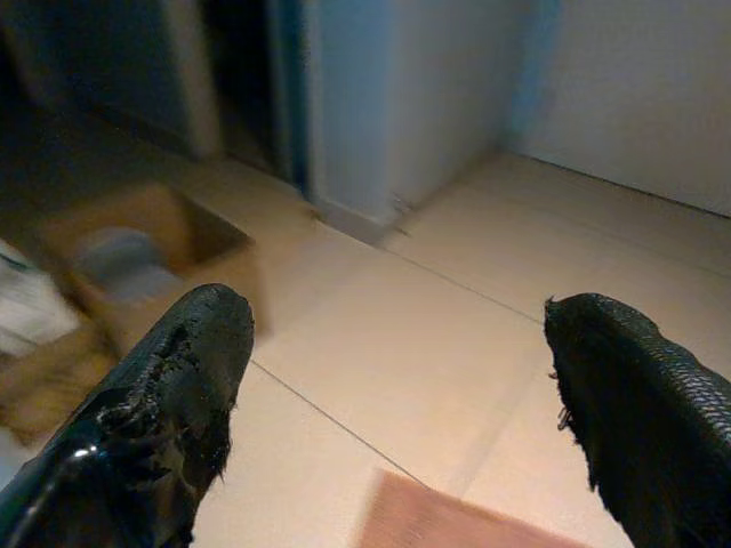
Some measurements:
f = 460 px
I'd like the distance from the camera to the surface at [641, 343].

7.1 centimeters.

The surface at [569, 412] further away than the surface at [449, 484]? (Y/N)

N.

Which of the surface at [227, 246] or the surface at [669, 396] is the shorter distance from the camera?

The surface at [669, 396].

How far apart are the surface at [227, 246] and the surface at [449, 484] in real space, point to point?

67.7 centimeters.

How far away from the viewer does the surface at [481, 453] sit?

89.0 centimeters.

How far does the surface at [281, 409] lie from the point of view of this shot?

96.1 centimeters.

